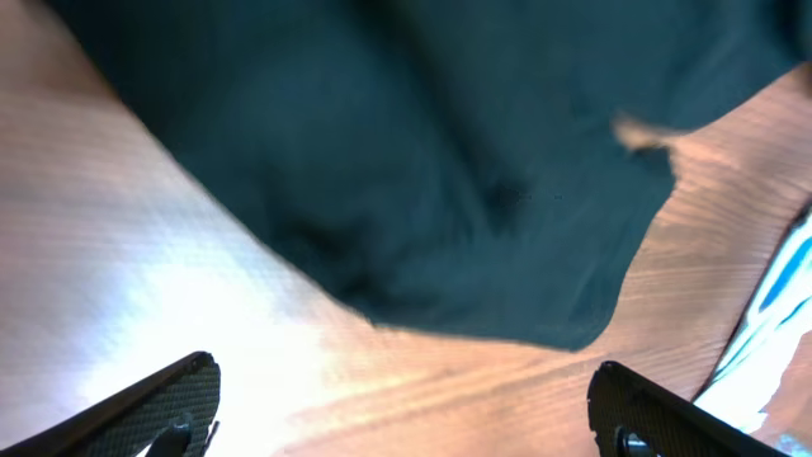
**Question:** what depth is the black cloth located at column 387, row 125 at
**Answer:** 16.7 cm

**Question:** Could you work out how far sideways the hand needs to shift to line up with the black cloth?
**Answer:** left 0.7 cm

